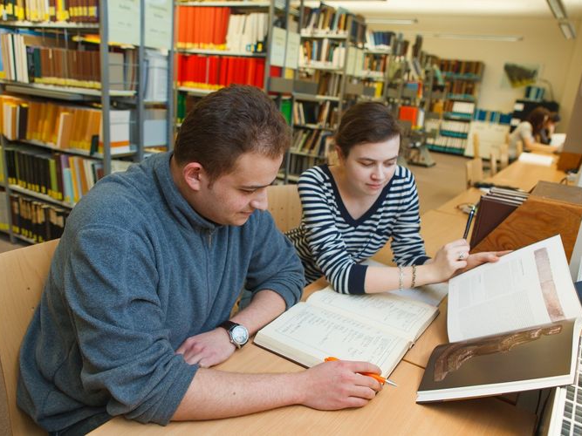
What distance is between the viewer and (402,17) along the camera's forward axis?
9659 millimetres

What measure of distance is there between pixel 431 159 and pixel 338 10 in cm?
431

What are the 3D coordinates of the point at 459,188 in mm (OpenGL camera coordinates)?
(2396, 416, -6198)

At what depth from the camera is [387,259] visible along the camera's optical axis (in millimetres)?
1712

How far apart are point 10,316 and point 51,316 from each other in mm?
117

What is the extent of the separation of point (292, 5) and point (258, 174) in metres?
3.79

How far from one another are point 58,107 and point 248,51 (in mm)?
1641

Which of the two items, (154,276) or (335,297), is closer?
(154,276)

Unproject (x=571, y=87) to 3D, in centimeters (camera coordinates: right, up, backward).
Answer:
(551, 256, -856)

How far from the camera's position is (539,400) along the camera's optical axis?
95 centimetres

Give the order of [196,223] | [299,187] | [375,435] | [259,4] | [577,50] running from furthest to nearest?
[577,50]
[259,4]
[299,187]
[196,223]
[375,435]

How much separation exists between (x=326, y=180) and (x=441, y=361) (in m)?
0.75

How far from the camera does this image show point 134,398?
0.71 meters

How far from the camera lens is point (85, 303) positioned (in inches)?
28.8

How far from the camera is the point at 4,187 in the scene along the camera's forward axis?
3.34 m

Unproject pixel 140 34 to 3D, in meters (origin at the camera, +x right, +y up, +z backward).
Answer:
(-0.88, 1.08, -2.57)

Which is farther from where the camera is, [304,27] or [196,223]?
[304,27]

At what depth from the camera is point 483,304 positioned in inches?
40.7

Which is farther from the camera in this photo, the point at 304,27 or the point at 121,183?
the point at 304,27

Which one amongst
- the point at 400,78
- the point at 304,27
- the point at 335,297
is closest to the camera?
the point at 335,297

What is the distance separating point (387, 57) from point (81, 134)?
4.32m

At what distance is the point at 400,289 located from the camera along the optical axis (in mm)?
1289

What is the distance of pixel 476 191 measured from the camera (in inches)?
124
